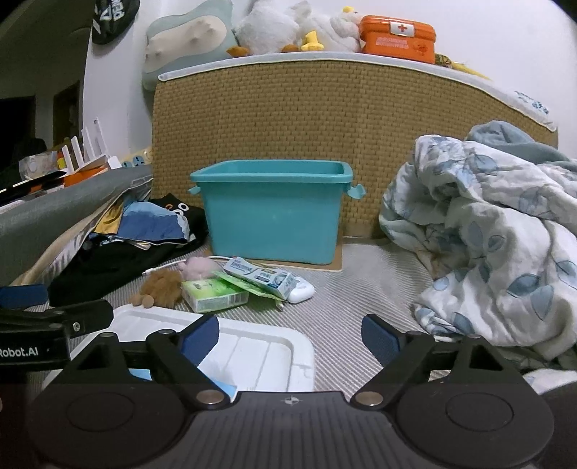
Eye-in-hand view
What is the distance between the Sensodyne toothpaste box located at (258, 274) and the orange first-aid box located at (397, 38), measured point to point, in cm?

65.4 cm or so.

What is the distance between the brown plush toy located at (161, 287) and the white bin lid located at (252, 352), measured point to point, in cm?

15.4 cm or so.

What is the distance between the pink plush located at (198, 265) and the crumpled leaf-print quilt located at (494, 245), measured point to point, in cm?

38.4 cm or so.

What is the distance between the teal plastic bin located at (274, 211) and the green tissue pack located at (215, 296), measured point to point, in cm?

16.7 cm or so.

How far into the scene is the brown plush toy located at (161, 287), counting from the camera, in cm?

It's about 31.8 cm away.

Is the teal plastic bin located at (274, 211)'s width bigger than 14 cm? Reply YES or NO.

YES

